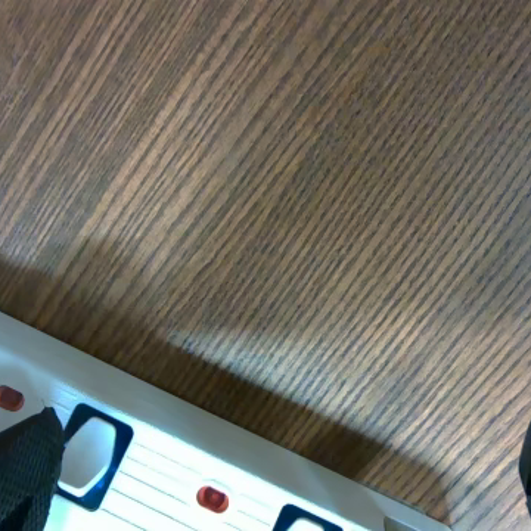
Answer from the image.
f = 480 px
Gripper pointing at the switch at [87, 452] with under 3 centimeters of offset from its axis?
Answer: no
